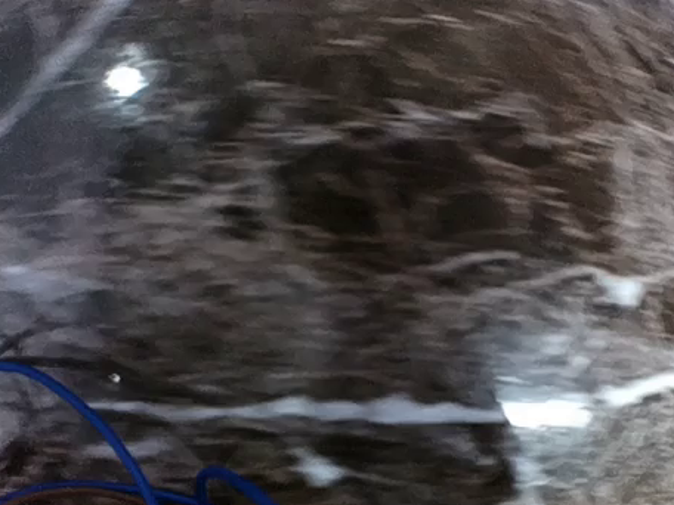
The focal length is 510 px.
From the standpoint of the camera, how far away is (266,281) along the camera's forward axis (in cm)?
8.3

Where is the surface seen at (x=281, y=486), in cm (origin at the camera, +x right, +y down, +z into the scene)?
(-1.1, 4.6, 9.2)

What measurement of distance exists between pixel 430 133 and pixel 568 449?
74 mm

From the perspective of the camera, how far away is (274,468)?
9.1cm

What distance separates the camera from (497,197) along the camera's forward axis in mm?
84

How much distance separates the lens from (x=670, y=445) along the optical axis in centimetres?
10.2

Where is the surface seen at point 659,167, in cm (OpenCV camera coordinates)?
(6.4, -1.8, 8.7)

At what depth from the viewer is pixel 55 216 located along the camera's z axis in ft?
0.25

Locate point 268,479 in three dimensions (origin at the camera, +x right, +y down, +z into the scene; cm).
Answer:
(-1.4, 4.4, 9.1)

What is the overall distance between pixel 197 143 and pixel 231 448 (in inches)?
2.16

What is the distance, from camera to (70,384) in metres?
0.08

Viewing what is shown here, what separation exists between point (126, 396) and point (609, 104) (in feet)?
0.34

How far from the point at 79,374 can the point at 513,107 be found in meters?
0.09

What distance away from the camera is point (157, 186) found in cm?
7.8

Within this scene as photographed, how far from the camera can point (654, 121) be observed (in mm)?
84

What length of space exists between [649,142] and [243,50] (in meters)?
0.08

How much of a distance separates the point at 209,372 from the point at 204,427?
0.01m

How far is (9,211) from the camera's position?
0.08 meters
